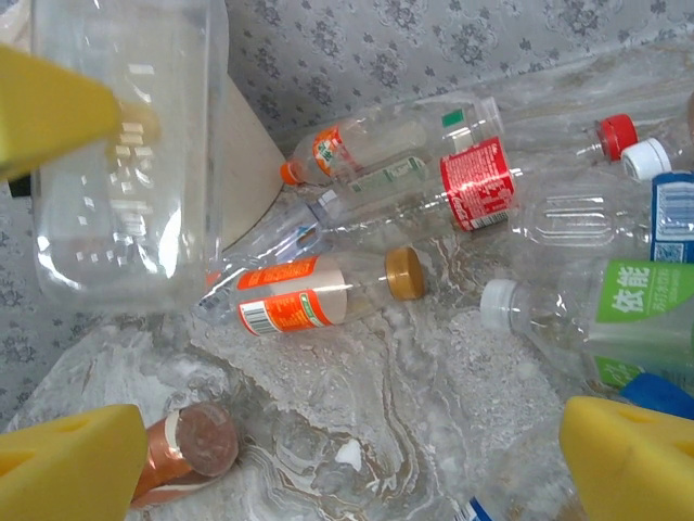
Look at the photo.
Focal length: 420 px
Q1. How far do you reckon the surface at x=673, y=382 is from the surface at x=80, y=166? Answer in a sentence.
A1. That's roughly 25.2 centimeters.

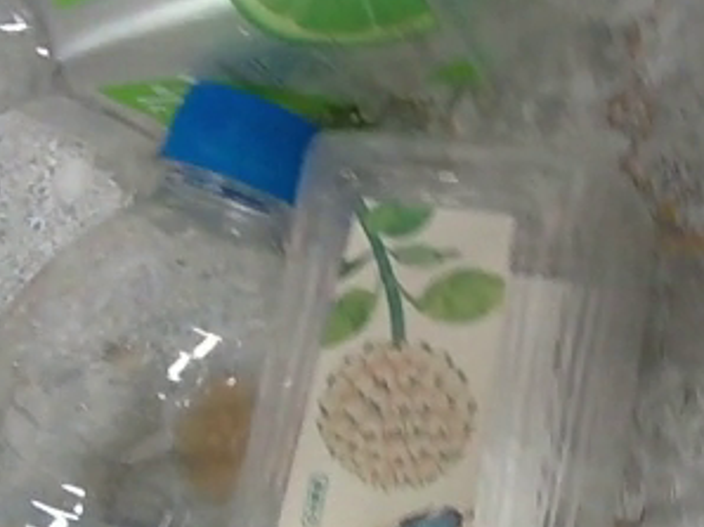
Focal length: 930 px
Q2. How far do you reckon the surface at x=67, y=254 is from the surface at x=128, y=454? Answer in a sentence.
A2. That's roughly 4.2 centimeters.

